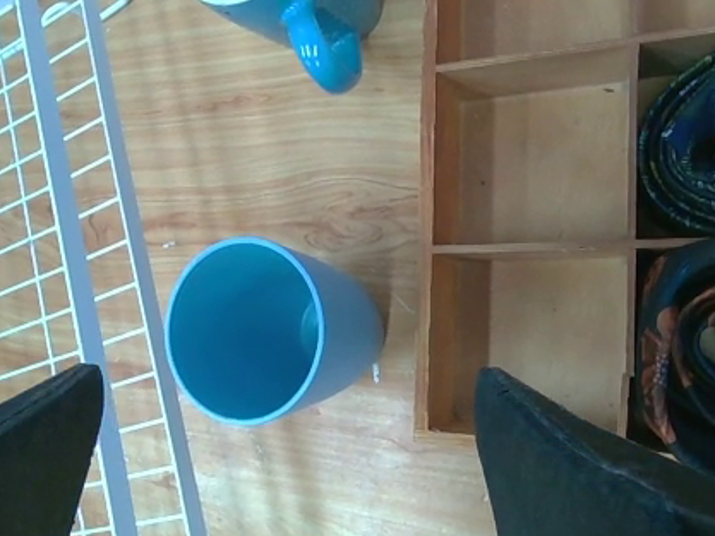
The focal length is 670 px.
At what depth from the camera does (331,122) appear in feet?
1.263

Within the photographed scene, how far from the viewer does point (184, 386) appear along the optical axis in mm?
282

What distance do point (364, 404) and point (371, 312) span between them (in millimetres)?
58

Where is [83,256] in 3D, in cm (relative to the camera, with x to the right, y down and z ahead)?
(-13.3, -0.6, 31.6)

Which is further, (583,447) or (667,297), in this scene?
(667,297)

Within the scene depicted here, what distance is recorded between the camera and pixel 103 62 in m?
0.395

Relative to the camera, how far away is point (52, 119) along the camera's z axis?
1.090 ft

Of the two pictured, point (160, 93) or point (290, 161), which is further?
point (160, 93)

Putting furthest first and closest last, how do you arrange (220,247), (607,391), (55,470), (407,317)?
(407,317)
(607,391)
(220,247)
(55,470)

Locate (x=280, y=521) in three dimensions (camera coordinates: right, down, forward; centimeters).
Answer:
(-4.4, 14.6, 37.5)

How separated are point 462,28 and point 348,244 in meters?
0.127

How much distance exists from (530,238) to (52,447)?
26.1 cm

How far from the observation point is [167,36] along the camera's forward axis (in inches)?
17.18

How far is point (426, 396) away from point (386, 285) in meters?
0.081

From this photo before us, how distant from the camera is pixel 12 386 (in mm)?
468

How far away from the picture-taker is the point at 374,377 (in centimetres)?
36.1

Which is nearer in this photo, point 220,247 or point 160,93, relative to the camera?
point 220,247

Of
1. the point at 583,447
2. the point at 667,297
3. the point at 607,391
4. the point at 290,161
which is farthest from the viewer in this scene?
the point at 290,161

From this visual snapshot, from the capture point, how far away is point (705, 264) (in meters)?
0.232

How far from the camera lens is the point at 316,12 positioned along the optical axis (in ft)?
0.992

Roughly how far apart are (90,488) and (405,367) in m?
0.236

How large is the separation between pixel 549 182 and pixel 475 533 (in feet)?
0.585

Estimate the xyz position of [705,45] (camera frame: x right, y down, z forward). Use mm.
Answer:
(140, -89, 280)
